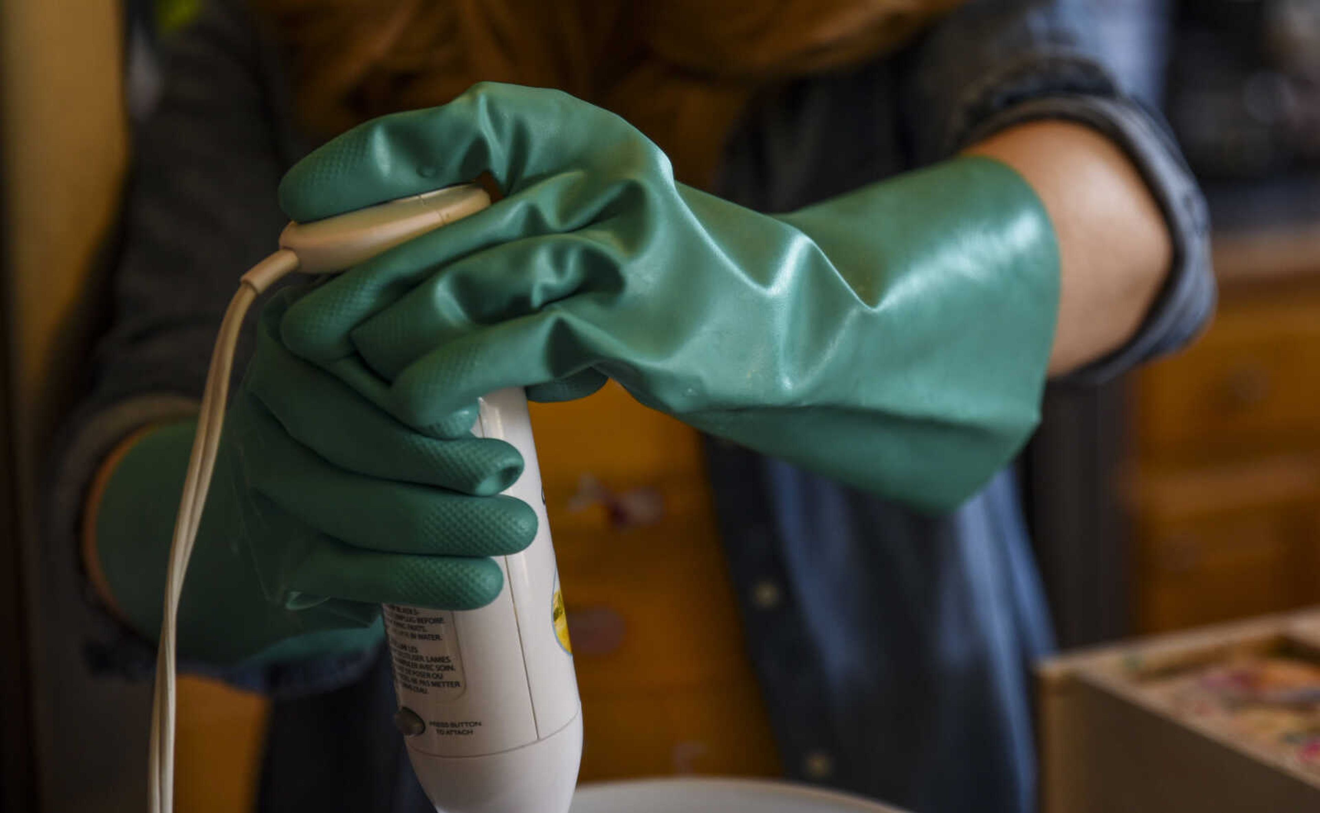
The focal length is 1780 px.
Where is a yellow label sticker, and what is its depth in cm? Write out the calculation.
Position in the image: (560, 618)
Edge pixels: (554, 577), (569, 653)
Span in pixels = √((569 − 554)² + (653 − 577)²) = 77 px
Physical span ≈ 2.6 cm
Depth = focal length × physical span / span in pixels = 1780 × 2.6 / 77 = 60.1 cm
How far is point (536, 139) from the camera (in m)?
0.57
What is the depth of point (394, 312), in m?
0.54
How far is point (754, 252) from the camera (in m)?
0.60
